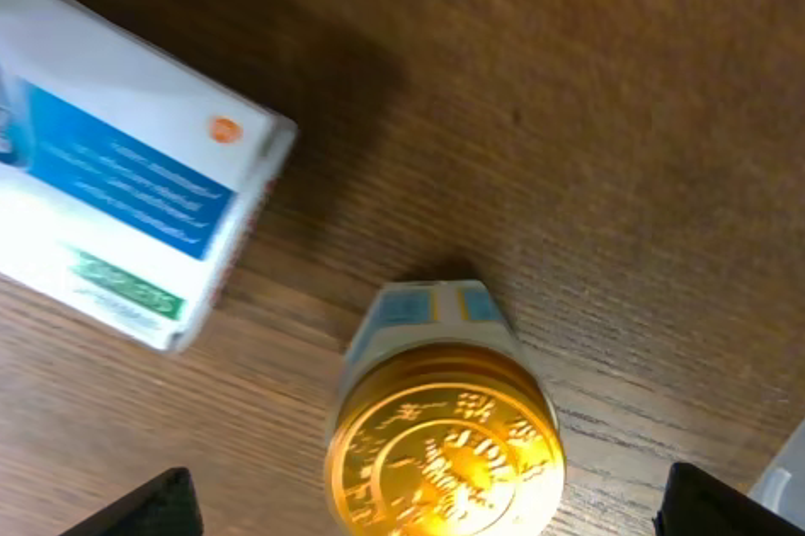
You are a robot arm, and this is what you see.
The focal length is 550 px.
Is the white Panadol box @ <84, 164> to the right of the parallel jaws? True or false? -> false
To get to the gold-lidded jar in this view, which way must the white Panadol box @ <84, 164> slide, left or right? -> right
With a forward move of 9 millimeters, do the fingertips end up beyond where they'd be level with the white Panadol box @ <84, 164>? True or false? -> false
Judging by the image, which way, down or up, should the gold-lidded jar go to reach the white Panadol box @ <84, 164>? -> up
